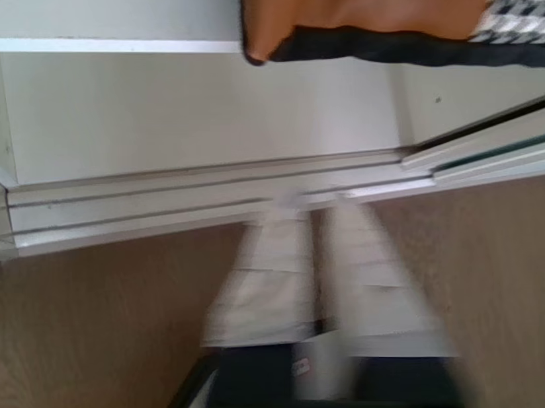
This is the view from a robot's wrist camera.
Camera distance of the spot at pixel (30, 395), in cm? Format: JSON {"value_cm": 64.5}
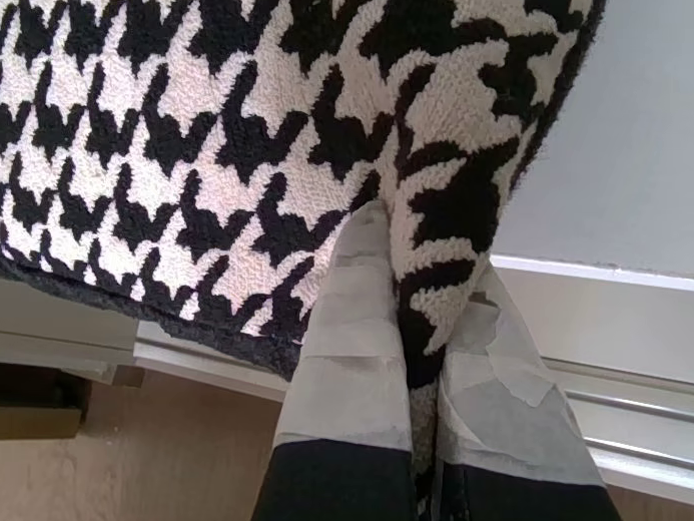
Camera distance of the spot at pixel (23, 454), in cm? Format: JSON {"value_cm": 102.9}
